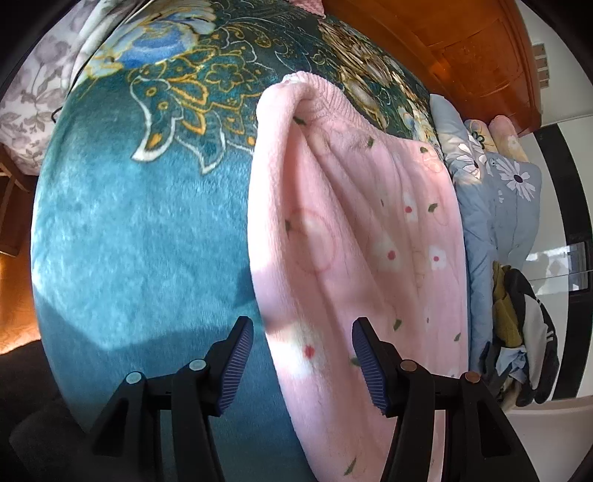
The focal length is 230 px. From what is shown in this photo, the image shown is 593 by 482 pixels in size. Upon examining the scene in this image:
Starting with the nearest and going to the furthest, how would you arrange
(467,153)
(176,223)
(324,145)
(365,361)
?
(365,361) < (176,223) < (324,145) < (467,153)

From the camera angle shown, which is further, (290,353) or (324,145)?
(324,145)

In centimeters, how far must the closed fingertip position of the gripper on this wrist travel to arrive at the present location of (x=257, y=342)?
3.3

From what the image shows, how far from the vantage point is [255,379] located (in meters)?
0.131

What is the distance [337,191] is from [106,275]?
16.1 centimetres

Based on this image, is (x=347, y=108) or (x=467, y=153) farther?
(x=467, y=153)

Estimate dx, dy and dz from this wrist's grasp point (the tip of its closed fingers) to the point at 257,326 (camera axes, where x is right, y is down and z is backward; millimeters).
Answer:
(-27, 7, -7)

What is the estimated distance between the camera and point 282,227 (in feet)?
0.406

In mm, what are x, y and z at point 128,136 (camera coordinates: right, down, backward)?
(-110, -79, -98)

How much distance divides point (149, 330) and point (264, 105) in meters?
0.161

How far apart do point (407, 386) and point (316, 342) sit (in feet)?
0.222

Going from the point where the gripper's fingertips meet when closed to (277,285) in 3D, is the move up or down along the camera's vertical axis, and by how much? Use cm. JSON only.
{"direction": "up", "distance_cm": 2.1}

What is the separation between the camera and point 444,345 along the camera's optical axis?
0.255 m

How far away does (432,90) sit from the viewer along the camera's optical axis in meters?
0.583

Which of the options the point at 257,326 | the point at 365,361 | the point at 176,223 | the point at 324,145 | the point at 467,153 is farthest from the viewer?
the point at 467,153

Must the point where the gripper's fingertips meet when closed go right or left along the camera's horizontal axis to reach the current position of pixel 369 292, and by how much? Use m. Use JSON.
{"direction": "right", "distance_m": 0.049}

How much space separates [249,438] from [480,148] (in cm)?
93.0

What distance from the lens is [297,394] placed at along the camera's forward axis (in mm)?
121

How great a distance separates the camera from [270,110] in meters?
0.128

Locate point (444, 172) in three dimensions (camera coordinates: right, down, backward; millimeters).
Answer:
(217, -131, -273)

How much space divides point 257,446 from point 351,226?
0.179 metres

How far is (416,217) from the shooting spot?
227mm

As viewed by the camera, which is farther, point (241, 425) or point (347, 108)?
point (347, 108)

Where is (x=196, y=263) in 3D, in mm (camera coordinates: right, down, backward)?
(-59, 2, -120)

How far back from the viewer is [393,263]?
18.7 cm

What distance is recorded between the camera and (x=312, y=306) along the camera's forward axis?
133mm
